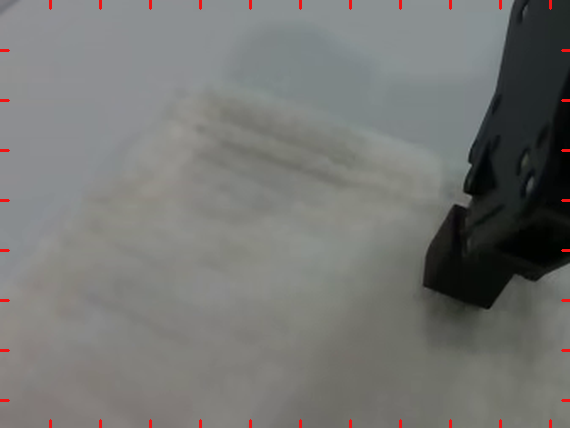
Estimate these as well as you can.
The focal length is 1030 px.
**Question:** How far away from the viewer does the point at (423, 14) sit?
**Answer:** 15.4 in

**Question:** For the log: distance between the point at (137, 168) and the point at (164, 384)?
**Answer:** 3.7 in

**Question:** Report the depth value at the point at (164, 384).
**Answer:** 11.2 in

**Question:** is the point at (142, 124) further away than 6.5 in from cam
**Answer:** Yes

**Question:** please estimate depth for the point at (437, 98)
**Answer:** 14.0 in

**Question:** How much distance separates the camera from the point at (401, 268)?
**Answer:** 11.9 in

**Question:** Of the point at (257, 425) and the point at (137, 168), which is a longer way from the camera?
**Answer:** The point at (137, 168)

